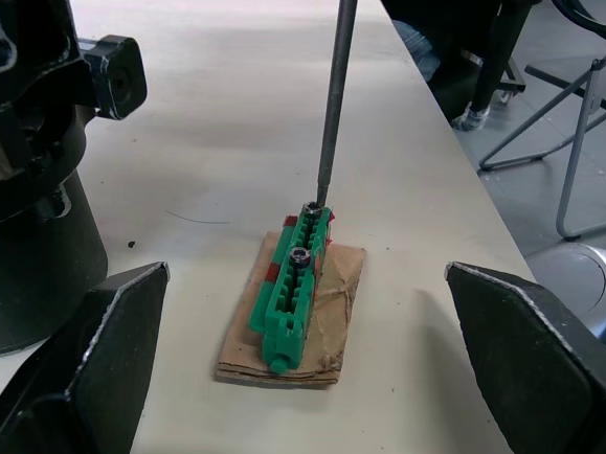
What length does the green block have? 1.7 in
